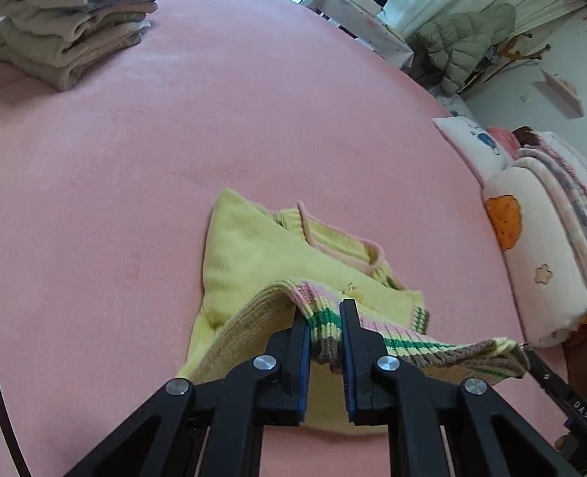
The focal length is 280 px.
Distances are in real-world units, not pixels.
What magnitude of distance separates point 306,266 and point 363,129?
42.2cm

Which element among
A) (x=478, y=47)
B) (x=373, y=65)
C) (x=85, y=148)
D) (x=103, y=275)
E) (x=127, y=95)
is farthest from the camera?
(x=478, y=47)

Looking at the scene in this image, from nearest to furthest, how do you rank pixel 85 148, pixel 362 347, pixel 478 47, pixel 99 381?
1. pixel 362 347
2. pixel 99 381
3. pixel 85 148
4. pixel 478 47

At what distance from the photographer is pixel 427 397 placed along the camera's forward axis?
5.6 cm

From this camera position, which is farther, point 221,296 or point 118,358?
point 221,296

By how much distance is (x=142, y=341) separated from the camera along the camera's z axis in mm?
191

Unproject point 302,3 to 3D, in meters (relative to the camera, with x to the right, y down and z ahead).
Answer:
(0.014, -1.259, 1.145)

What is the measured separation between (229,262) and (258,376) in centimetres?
18.4

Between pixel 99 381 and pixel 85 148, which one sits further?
pixel 85 148

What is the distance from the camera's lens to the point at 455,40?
1.38 metres

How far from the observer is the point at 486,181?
90.7 cm

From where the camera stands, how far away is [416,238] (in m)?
0.49

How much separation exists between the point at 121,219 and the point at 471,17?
229.2 centimetres

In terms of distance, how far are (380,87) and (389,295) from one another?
2.609ft

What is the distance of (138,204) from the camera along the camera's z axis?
241 mm

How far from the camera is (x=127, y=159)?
25.2 centimetres

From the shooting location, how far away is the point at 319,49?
0.72 meters

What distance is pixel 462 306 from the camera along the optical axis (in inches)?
19.30

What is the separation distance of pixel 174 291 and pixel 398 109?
888 millimetres

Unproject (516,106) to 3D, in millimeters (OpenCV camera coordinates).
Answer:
(1661, -1013, 1495)

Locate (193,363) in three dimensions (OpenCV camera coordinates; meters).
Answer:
(-0.079, 0.095, 0.195)

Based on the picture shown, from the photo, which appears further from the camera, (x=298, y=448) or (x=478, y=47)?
(x=478, y=47)

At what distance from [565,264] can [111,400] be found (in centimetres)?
101.6
